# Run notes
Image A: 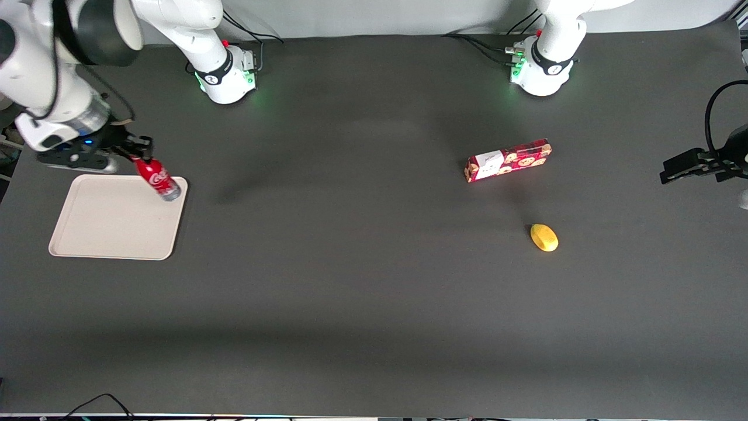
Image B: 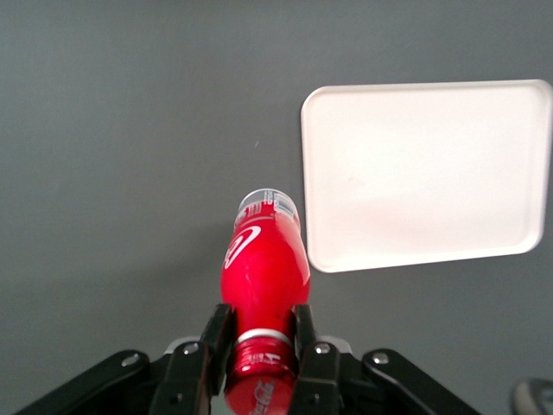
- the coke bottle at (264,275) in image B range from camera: 17.1 cm
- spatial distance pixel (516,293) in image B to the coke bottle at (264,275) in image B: 57.6 cm
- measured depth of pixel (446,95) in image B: 48.6 cm
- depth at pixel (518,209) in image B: 53.2 cm
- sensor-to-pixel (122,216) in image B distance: 46.5 cm
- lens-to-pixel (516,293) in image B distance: 56.0 cm
